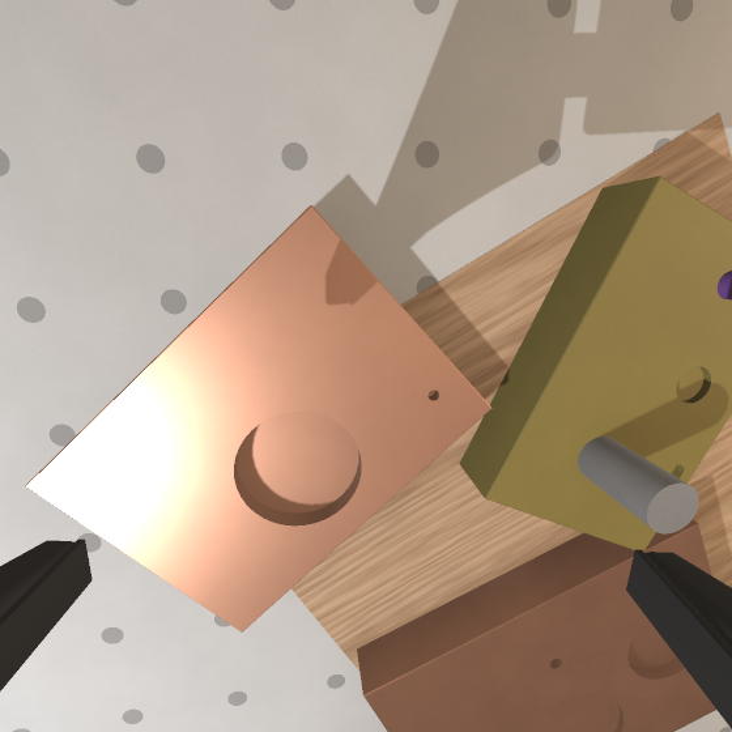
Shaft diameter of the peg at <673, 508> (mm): 18 millimetres
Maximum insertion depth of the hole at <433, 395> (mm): 5 millimetres
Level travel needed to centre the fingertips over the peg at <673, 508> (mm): 106 millimetres
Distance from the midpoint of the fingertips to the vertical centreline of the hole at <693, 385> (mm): 140 millimetres
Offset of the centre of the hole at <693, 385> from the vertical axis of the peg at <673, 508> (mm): 46 millimetres
